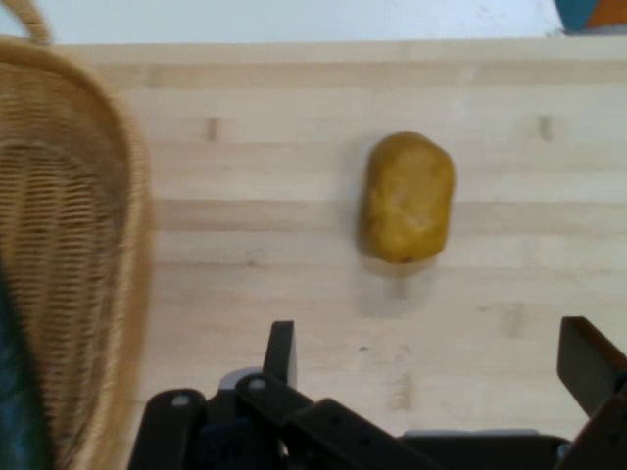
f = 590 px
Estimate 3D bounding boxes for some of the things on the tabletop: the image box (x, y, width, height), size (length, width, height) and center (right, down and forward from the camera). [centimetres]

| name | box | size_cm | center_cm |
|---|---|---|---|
| yellow potato | [364, 132, 92, 131] | [8.7, 5.4, 5.4] | [6.3, -2.1, 39.6] |

